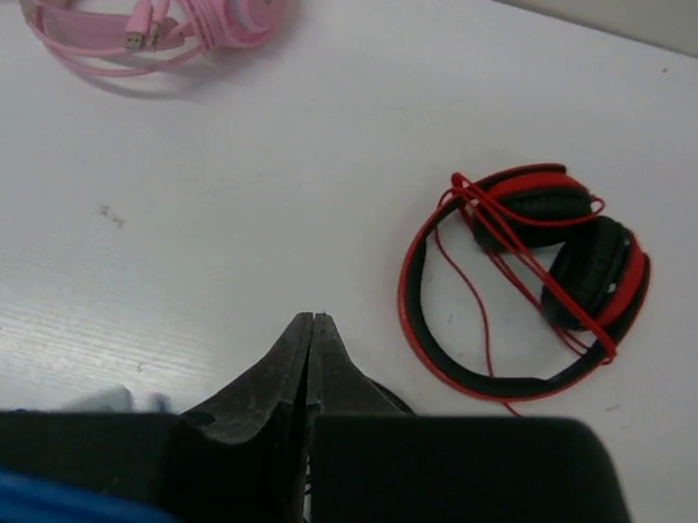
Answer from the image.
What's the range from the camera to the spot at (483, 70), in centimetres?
~48.3 centimetres
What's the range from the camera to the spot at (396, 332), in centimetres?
~40.7 centimetres
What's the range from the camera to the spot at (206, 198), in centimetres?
~41.4 centimetres
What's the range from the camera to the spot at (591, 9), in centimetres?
~49.5 centimetres
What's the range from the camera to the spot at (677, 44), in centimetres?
~51.1 centimetres
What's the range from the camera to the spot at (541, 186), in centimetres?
~36.2 centimetres
